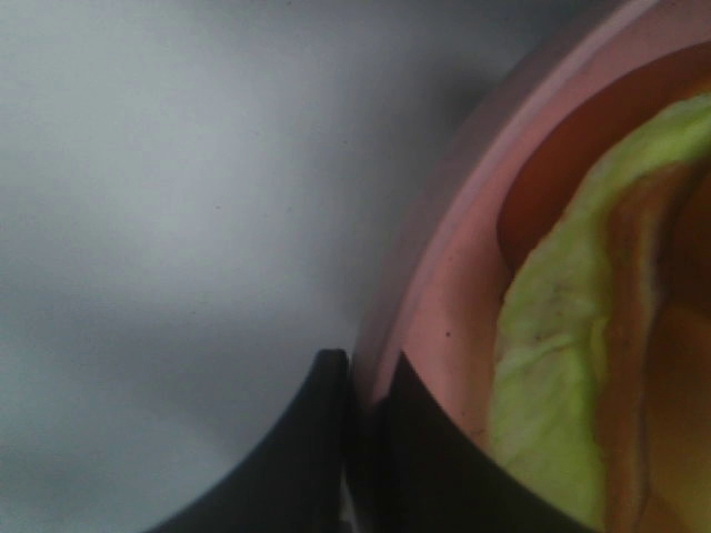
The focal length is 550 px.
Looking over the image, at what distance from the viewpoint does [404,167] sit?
0.757 ft

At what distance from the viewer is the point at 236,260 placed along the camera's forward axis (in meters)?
0.207

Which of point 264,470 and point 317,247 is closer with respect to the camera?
point 264,470

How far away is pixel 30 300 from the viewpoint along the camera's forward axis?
178 mm

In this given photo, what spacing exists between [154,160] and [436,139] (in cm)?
11.3

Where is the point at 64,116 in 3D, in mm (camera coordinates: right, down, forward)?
(-88, -39, 169)

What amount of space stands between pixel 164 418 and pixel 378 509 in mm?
142

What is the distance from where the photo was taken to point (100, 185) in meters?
0.178

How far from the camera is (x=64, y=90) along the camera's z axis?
0.167 metres

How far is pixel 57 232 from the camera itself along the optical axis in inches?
6.93

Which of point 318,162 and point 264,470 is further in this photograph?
point 318,162

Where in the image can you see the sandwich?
(551, 390)

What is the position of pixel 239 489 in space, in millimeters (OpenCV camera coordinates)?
(-14, 30, 68)

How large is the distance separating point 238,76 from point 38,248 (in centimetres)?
8.4

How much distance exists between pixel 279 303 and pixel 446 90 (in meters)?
0.111

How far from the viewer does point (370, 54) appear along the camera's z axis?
21.0 centimetres

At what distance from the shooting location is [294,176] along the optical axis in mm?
209

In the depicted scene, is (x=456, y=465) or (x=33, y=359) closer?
(x=456, y=465)
